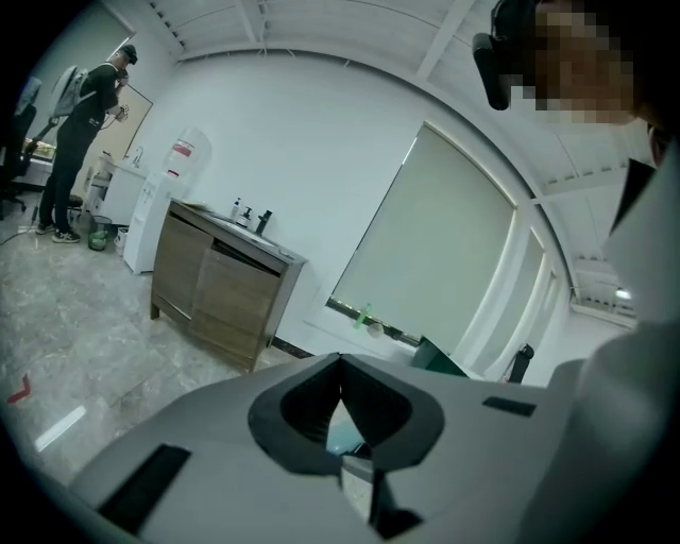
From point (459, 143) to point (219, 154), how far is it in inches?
93.76

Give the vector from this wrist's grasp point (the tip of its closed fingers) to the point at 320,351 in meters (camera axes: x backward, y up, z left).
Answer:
(-1.149, -0.595, 0.151)

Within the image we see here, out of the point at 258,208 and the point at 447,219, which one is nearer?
the point at 258,208

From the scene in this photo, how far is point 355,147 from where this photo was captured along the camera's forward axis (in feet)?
3.57

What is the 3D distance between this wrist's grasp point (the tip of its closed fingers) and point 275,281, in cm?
63.6

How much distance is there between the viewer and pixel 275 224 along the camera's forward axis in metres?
1.13

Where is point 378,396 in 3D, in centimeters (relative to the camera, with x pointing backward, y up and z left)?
(-6.7, -6.1, -2.0)

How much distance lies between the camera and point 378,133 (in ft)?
3.54

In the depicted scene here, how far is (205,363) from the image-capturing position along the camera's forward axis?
705 mm

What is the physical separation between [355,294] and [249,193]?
121.1 cm

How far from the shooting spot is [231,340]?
0.69m

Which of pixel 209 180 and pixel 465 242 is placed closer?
pixel 209 180

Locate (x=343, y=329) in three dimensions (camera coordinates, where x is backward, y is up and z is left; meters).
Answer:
(-1.251, -0.455, -0.050)

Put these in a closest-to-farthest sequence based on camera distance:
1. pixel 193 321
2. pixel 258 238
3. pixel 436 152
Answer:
pixel 193 321
pixel 258 238
pixel 436 152

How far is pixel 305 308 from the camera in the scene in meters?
1.21

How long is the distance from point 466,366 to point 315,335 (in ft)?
5.65

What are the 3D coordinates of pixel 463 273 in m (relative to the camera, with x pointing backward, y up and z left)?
(-1.402, 0.001, -1.299)

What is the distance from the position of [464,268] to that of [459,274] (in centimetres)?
9.5

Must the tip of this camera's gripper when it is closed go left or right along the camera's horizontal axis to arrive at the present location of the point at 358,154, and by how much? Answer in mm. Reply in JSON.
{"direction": "right", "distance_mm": 160}

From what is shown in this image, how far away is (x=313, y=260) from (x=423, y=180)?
125.9cm

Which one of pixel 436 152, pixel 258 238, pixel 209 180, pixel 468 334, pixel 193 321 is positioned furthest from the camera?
pixel 468 334

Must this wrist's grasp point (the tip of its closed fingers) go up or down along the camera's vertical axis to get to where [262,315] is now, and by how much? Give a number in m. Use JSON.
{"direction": "down", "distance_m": 0.139}

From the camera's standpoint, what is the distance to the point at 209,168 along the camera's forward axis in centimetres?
104.8

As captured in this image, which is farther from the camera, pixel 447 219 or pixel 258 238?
pixel 447 219

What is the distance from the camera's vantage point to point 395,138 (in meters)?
1.09

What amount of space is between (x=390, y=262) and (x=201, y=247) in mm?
1336

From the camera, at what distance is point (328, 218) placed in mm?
1143
